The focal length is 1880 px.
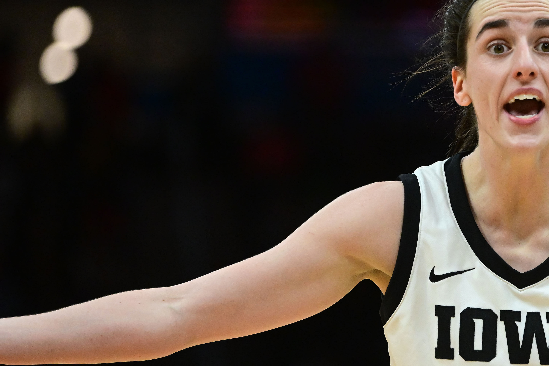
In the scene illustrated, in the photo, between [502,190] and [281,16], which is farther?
[281,16]

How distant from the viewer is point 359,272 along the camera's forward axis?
15.6 feet

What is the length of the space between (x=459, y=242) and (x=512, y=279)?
182 millimetres

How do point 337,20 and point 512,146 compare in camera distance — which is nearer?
point 512,146

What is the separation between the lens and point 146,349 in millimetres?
4469

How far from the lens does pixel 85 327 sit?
440 cm

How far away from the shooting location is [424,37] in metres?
15.2

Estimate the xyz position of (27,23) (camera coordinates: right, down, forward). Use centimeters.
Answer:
(-227, -147, 1730)

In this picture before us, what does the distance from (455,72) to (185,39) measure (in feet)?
41.9

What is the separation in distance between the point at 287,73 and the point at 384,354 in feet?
8.77

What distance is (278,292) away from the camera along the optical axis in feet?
15.2

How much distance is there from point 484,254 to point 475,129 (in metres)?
0.91

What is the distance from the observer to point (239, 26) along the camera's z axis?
16.5m

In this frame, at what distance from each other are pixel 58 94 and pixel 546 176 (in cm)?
1145

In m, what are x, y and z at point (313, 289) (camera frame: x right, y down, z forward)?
(0.10, 0.27, 4.68)

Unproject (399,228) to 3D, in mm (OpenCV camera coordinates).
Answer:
(314, 115, 4685)

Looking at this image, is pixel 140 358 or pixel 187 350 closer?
pixel 140 358

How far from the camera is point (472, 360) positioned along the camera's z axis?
175 inches

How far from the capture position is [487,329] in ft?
14.6

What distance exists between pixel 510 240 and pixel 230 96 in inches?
454

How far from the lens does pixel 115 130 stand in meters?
15.8
